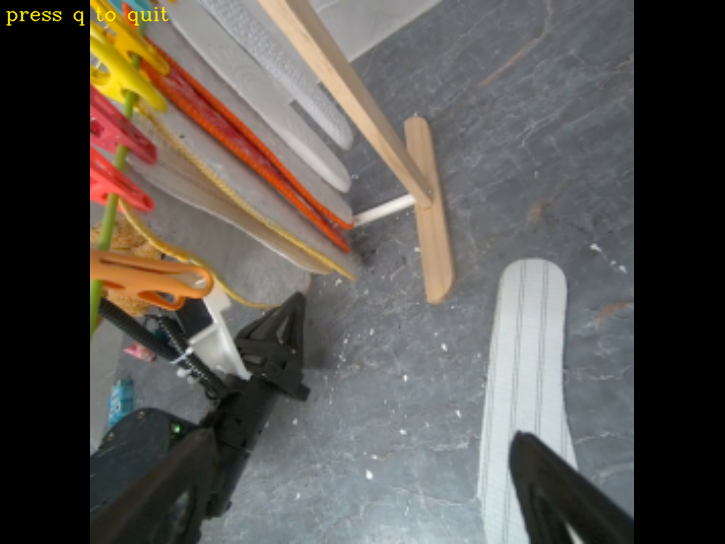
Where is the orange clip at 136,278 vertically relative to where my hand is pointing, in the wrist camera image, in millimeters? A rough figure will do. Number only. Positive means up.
20
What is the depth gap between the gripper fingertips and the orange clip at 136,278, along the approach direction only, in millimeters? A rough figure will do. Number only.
67
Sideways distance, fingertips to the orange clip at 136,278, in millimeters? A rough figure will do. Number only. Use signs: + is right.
-113
